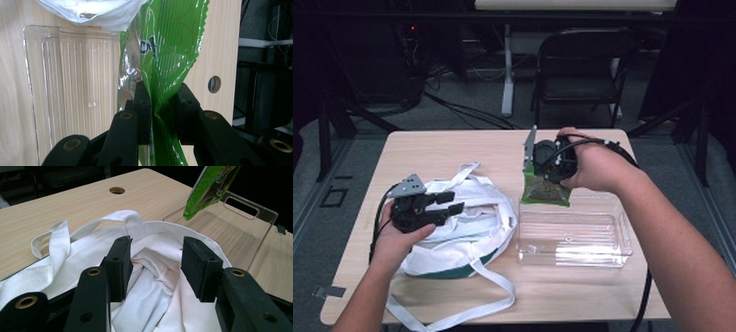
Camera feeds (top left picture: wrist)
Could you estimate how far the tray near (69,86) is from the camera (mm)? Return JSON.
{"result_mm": 273}
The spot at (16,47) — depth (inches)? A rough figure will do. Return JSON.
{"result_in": 9}
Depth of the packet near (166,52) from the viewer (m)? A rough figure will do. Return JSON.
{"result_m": 0.08}
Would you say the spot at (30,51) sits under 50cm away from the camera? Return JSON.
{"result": true}
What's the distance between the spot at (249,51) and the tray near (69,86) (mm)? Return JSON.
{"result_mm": 1545}
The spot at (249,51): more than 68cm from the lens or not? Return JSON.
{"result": true}
